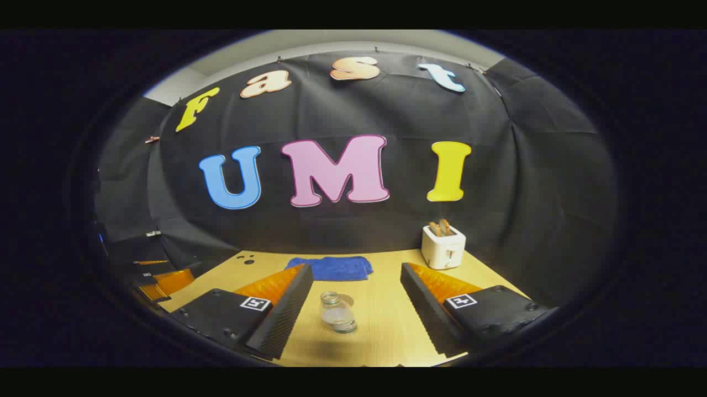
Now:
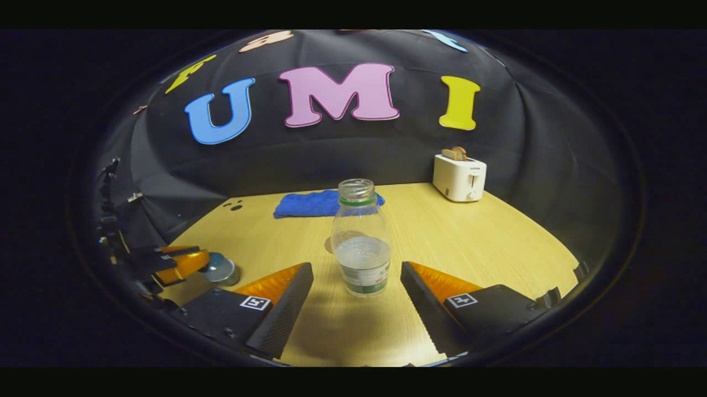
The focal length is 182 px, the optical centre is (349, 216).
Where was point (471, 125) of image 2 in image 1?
[459, 195]
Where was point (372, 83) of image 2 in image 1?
[365, 163]
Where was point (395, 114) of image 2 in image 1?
[386, 196]
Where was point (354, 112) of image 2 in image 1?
[349, 195]
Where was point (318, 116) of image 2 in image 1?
[318, 198]
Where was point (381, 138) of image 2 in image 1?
[373, 215]
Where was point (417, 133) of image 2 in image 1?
[407, 208]
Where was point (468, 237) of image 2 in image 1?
hidden
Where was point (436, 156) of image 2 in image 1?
[424, 229]
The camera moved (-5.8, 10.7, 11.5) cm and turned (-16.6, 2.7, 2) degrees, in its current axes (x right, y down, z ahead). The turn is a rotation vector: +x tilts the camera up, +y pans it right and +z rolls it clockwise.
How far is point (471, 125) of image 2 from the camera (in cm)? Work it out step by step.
Same point in image 1: (459, 195)
Lens distortion: too large to triangulate
Depth: about 56.1 cm
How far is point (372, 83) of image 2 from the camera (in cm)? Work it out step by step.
Same point in image 1: (365, 163)
Lens distortion: too large to triangulate
Depth: about 47.4 cm
